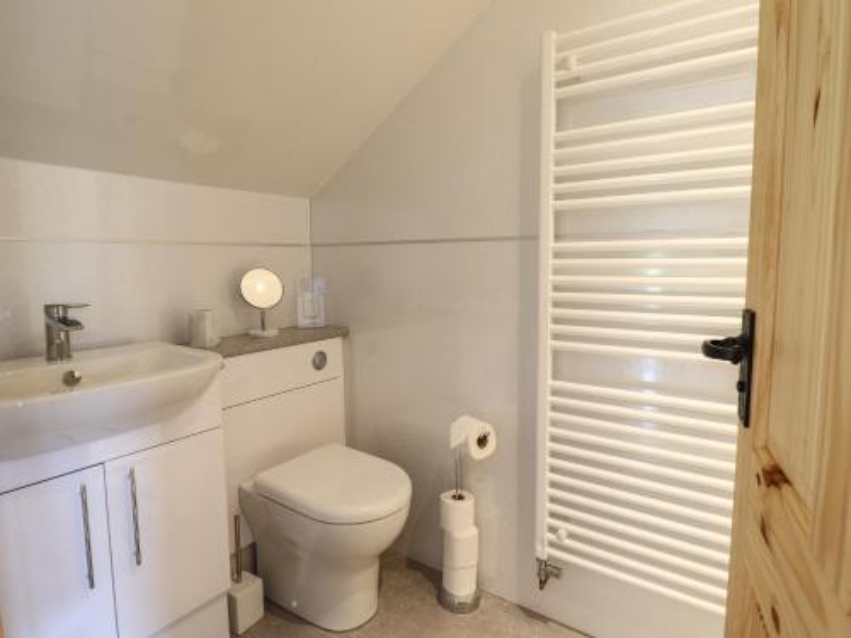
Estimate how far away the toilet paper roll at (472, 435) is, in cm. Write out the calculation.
Edge pixels: (448, 437), (496, 437)
Real span ≈ 14.9 cm
Apparent span = 496 - 448 = 48 px
Focal length ≈ 510 px
Distance = focal length × real span / apparent span = 510 × 14.9 / 48 = 158.3 cm
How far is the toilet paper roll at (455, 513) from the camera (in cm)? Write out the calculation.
Edge pixels: (454, 489), (454, 532)
Real span ≈ 14.0 cm
Apparent span = 532 - 489 = 43 px
Distance = focal length × real span / apparent span = 510 × 14.0 / 43 = 166.0 cm
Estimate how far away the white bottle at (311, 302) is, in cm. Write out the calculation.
Edge pixels: (311, 277), (311, 327)
Real span ≈ 19.9 cm
Apparent span = 327 - 277 = 50 px
Distance = focal length × real span / apparent span = 510 × 19.9 / 50 = 203.0 cm
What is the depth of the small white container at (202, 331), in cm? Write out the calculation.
Edge pixels: (204, 309), (204, 348)
Real span ≈ 12.5 cm
Apparent span = 348 - 309 = 39 px
Distance = focal length × real span / apparent span = 510 × 12.5 / 39 = 163.5 cm
